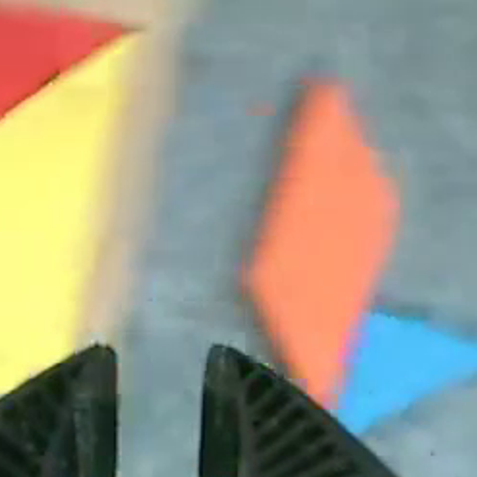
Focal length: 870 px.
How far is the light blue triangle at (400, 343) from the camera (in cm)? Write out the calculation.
Physical size ≈ 2.1 cm
Edge pixels: (385, 311), (426, 394)
Size in pixels = sqrt((426 - 385)^2 + (394 - 311)^2) = 93 px
Distance = focal length * physical size / size in pixels = 870 * 2.1 / 93 = 19.6 cm
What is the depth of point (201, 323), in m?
0.203
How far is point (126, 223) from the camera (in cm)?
19.4
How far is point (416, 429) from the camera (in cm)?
20.5
